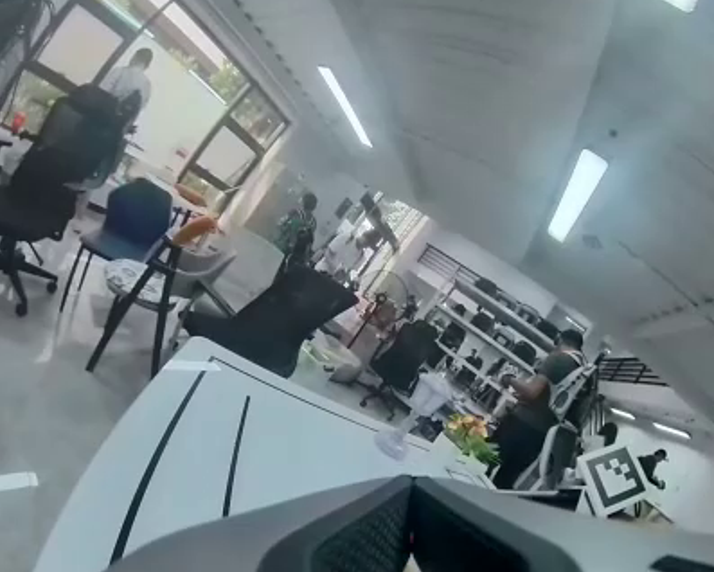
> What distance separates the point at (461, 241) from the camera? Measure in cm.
around 396.9 cm
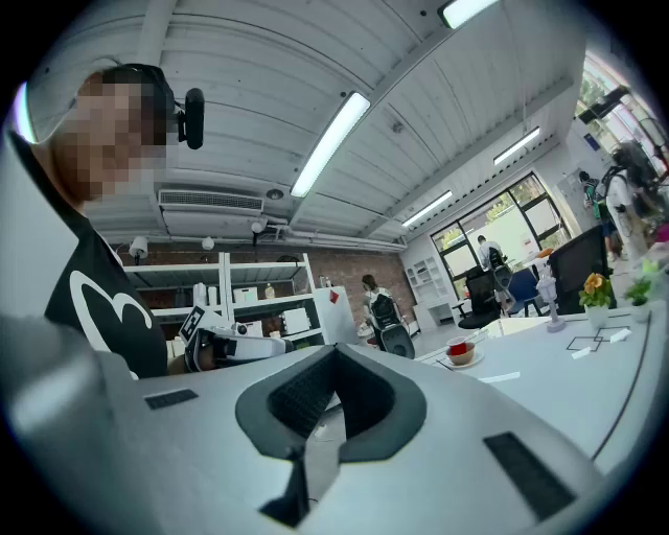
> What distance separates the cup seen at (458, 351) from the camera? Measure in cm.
around 44.9 cm
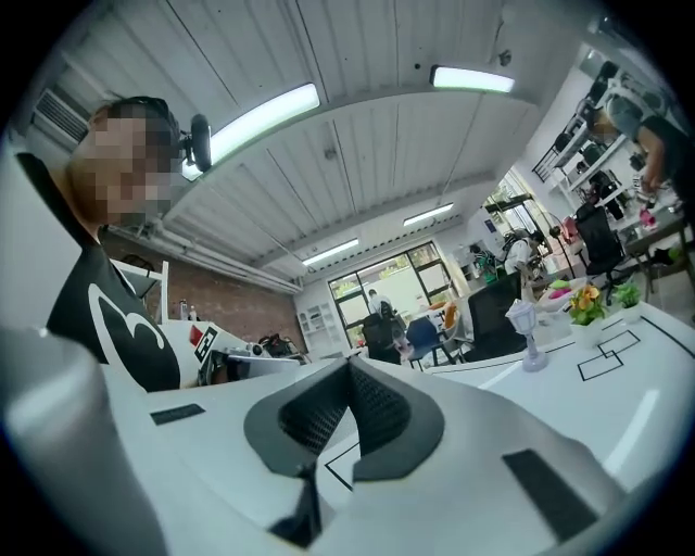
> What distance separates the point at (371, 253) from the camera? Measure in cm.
around 461.3 cm
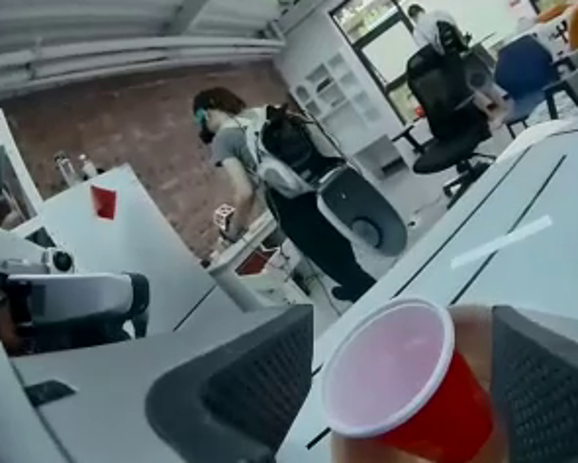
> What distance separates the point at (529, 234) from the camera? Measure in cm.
around 21.1 cm
